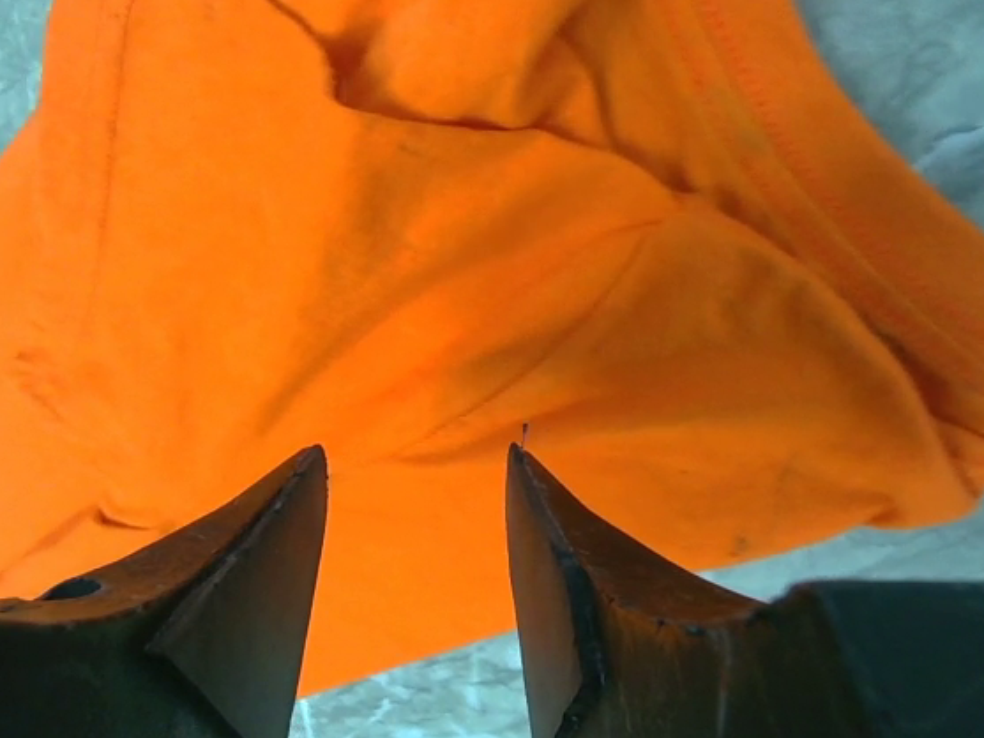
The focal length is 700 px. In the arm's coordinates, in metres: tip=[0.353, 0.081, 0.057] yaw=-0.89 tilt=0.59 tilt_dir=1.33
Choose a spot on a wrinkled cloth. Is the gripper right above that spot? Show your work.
Wrinkled cloth: at (389, 262)
Going straight down, the gripper lands at: (466, 406)
Error right in the picture ≈ -0.018 m
Error up in the picture ≈ 0.036 m
Picture right, in the arm's axes = (cos(yaw), sin(yaw)) = (cos(-0.89), sin(-0.89)) = (0.629, -0.777)
Picture up, in the arm's axes = (-sin(yaw), cos(yaw)) = (0.777, 0.629)
Move = error right * picture right + error up * picture up = -0.018 * (0.629, -0.777) + 0.036 * (0.777, 0.629) = (0.017, 0.037) m
New position = tip + move = (0.353, 0.081) + (0.017, 0.037) = (0.370, 0.118) m
Length of the move = sqrt(0.017^2 + 0.037^2) = 0.041 m
Lined up (within 0.02 m)? 0.041 >= 0.02, so no
